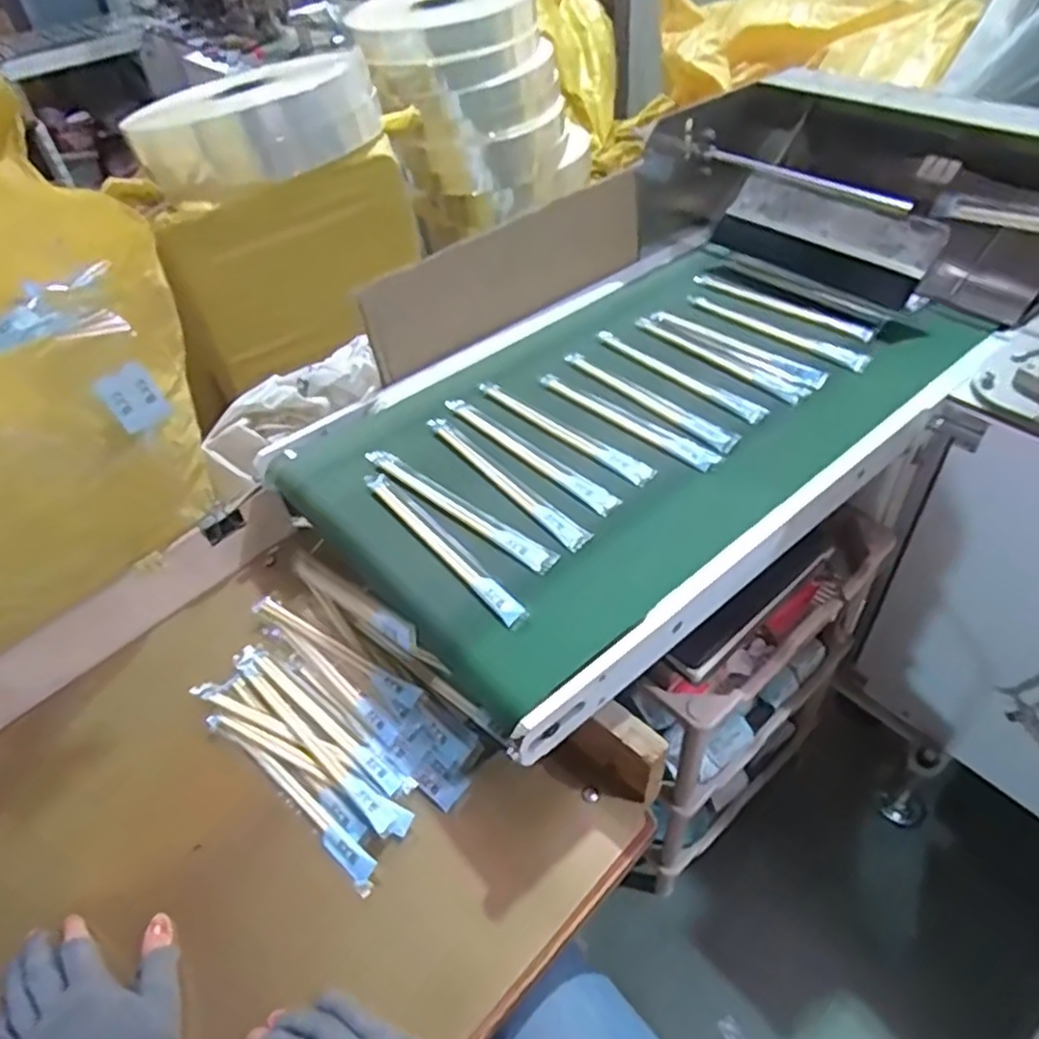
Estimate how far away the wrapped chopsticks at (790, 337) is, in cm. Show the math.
Endpoints: (690, 302), (867, 365)
Actual size ≈ 21.3 cm
Size in pixels = √((867 − 690)² + (365 − 302)²) = 188 px
Focal length ≈ 720 px
Depth = focal length × actual size / size in pixels = 720 × 21.3 / 188 = 81.6 cm
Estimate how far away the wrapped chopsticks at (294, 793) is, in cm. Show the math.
Endpoints: (212, 715), (370, 889)
Actual size ≈ 19.5 cm
Size in pixels = √((370 − 212)² + (889 − 715)²) = 235 px
Depth = focal length × actual size / size in pixels = 720 × 19.5 / 235 = 59.7 cm
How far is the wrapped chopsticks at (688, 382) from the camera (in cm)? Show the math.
Endpoints: (597, 336), (763, 418)
Actual size ≈ 19.9 cm
Size in pixels = √((763 − 597)² + (418 − 336)²) = 185 px
Depth = focal length × actual size / size in pixels = 720 × 19.9 / 185 = 77.4 cm
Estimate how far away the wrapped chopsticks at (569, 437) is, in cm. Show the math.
Endpoints: (479, 388), (650, 480)
Actual size ≈ 19.5 cm
Size in pixels = √((650 − 479)² + (480 − 388)²) = 194 px
Depth = focal length × actual size / size in pixels = 720 × 19.5 / 194 = 72.4 cm
